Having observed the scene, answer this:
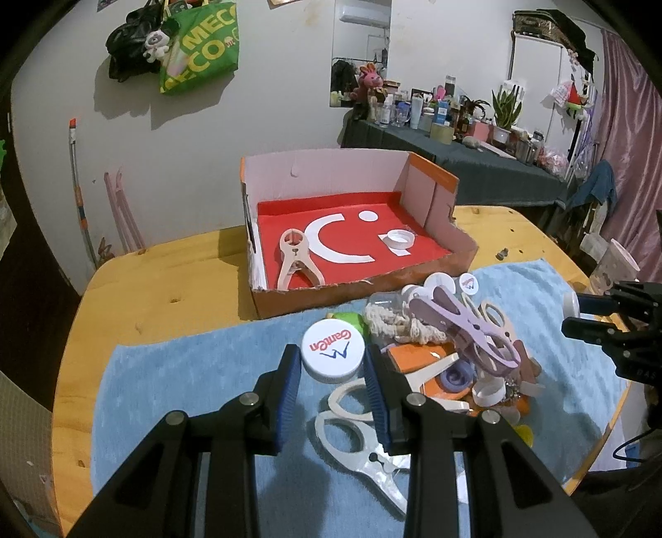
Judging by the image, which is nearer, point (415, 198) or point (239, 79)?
point (415, 198)

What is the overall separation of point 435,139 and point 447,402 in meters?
0.985

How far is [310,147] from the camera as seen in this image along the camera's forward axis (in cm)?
110.5

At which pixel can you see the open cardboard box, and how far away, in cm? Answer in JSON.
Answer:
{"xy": [356, 232], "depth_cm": 37.2}

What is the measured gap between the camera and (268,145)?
102.4 cm

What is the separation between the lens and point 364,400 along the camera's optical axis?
199 millimetres

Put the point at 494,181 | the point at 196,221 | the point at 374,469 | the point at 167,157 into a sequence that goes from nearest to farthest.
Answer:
the point at 374,469 → the point at 494,181 → the point at 167,157 → the point at 196,221

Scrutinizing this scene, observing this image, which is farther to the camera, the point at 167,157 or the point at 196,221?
the point at 196,221

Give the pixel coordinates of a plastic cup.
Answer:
(612,265)

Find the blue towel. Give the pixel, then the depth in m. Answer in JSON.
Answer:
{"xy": [174, 373], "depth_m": 0.202}

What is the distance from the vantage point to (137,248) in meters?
1.067

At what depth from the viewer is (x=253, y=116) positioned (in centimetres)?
89.9

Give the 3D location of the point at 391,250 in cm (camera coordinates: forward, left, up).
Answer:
(33.8, -8.2, 5.0)

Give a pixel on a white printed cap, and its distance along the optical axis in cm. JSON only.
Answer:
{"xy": [333, 350], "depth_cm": 11.5}

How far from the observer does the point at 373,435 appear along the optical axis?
163 mm

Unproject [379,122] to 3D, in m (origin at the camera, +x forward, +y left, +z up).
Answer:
(0.901, -0.203, 0.698)

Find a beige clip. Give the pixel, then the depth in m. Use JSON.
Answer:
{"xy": [295, 259], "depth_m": 0.288}

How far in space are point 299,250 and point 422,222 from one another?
0.221m

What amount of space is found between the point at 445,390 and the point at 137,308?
36.3 centimetres

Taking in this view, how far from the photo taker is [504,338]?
184 mm

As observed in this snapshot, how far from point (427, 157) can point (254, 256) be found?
65.0 centimetres

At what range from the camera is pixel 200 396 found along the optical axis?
0.190m
